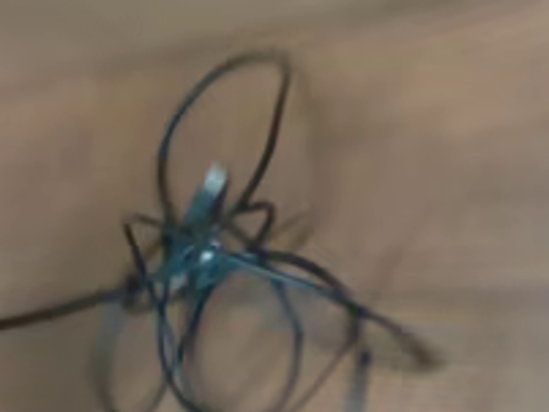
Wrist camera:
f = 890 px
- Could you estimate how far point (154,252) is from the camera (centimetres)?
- I'd say 60 cm.
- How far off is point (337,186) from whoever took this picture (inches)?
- Somewhere near 20 in.
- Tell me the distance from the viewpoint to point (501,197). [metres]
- Roughly 0.43 m.
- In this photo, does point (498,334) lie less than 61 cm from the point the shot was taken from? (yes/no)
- Yes
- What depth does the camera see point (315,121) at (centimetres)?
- I'd say 53 cm.
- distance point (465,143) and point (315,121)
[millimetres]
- approx 107 mm
